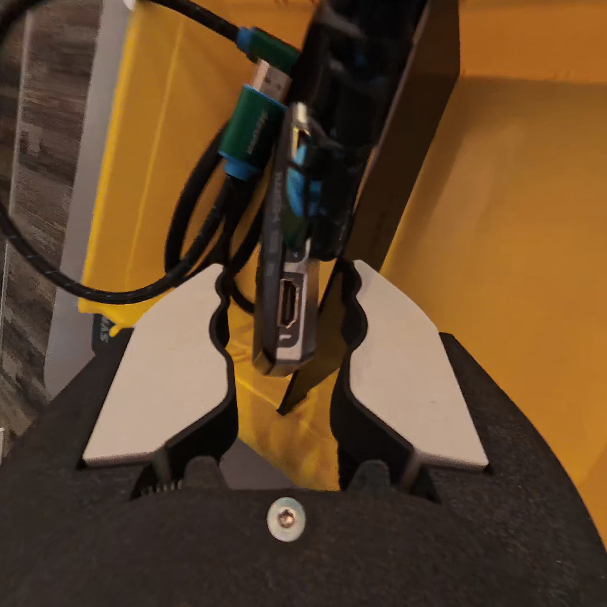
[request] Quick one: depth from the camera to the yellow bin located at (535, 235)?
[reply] approximately 17.3 cm
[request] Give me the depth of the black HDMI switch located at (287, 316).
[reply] approximately 10.2 cm
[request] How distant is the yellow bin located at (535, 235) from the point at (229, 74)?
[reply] approximately 20.6 cm
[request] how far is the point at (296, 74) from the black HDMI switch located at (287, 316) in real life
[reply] approximately 10.0 cm
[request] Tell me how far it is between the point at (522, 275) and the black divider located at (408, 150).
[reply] approximately 8.9 cm
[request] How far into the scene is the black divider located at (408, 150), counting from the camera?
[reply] approximately 15.8 cm
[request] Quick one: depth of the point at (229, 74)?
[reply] approximately 20.6 cm
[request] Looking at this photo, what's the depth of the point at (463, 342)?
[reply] approximately 19.3 cm
